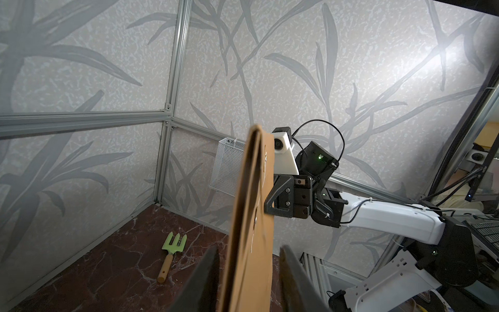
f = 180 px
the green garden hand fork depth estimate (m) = 0.61
